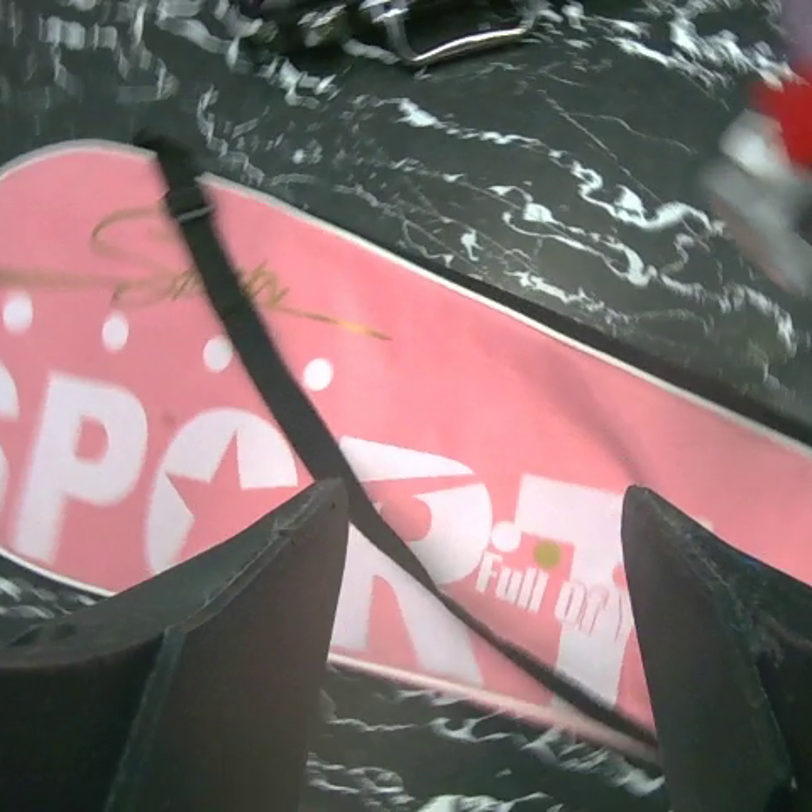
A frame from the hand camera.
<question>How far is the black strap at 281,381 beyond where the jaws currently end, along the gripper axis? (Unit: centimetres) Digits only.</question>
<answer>21</answer>
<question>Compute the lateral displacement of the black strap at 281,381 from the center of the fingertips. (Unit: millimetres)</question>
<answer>left by 126</answer>
